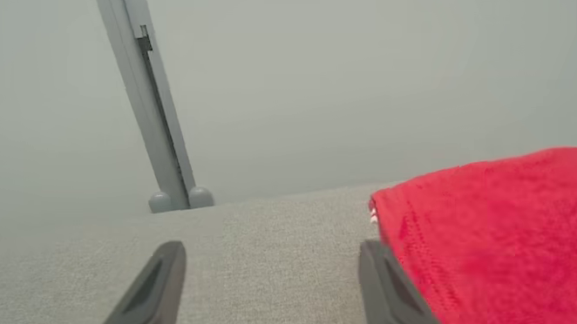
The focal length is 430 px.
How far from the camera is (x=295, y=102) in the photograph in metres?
0.681

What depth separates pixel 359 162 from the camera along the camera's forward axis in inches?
28.52

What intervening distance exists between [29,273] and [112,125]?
405mm

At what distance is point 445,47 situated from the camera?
0.655m

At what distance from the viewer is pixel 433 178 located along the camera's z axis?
224 mm

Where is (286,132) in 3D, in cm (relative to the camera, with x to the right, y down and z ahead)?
(-0.6, -4.7, 70.1)

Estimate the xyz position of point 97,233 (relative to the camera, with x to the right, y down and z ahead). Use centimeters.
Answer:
(-17.7, 6.5, 38.0)

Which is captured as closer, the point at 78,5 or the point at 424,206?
the point at 424,206

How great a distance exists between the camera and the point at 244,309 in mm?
256

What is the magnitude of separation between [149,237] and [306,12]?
41.0 centimetres

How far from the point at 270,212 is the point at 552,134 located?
1.812 feet

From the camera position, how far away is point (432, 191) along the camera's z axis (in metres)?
0.216

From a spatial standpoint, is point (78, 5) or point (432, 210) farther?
point (78, 5)

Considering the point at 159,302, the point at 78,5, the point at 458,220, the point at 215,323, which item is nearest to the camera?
the point at 159,302

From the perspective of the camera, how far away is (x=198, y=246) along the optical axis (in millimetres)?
335

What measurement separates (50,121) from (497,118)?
71.3 centimetres

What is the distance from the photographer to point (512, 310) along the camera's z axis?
0.166 metres

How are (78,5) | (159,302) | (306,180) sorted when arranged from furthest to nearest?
(306,180)
(78,5)
(159,302)

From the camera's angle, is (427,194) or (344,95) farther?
(344,95)

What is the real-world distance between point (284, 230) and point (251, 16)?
38.9 cm

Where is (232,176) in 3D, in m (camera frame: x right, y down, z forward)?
(-0.098, 0.024, 0.728)

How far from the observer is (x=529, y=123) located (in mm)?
705

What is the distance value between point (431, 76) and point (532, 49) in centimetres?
14.5
